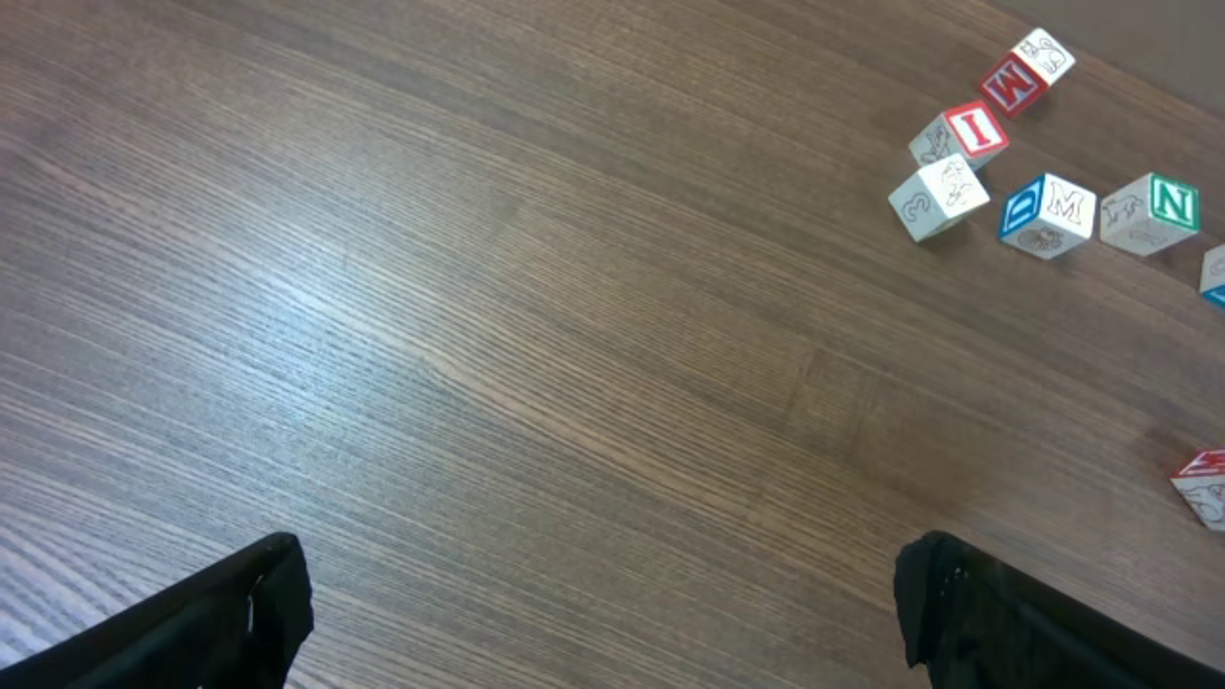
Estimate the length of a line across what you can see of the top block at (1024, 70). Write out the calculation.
True span ≈ 2.9 cm
Opposite edges: (1009, 55), (1044, 91)
Span in pixels = √((1044 − 1009)² + (91 − 55)²) = 50 px
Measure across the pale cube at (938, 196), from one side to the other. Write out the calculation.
True span ≈ 3.2 cm
Opposite edges: (920, 168), (954, 222)
Span in pixels = √((954 − 920)² + (222 − 168)²) = 64 px
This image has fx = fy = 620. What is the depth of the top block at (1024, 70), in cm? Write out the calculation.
Distance from the camera = focal length × true span / span in pixels = 620 × 2.9 / 50 = 36.0 cm
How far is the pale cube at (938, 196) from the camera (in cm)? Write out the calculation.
Distance from the camera = focal length × true span / span in pixels = 620 × 3.2 / 64 = 31.0 cm
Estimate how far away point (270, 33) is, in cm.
31.8
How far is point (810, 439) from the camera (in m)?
0.296
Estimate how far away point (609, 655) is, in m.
0.255
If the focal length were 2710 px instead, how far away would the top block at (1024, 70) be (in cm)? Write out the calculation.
Distance from the camera = focal length × true span / span in pixels = 2710 × 2.9 / 50 = 157.2 cm
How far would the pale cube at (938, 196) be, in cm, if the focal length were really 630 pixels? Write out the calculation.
Distance from the camera = focal length × true span / span in pixels = 630 × 3.2 / 64 = 31.5 cm
